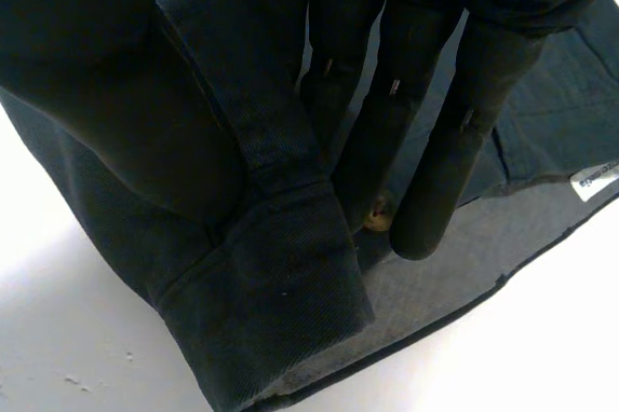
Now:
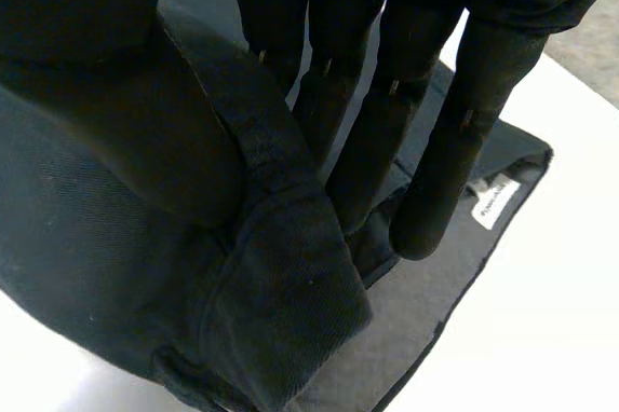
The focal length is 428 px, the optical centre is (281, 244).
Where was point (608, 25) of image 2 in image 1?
out of view
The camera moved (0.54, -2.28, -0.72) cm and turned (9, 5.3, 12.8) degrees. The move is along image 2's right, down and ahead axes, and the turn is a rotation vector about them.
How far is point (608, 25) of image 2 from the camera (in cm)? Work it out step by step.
In image 1: out of view, so can't triangulate
Estimated depth ≈ 56.4 cm
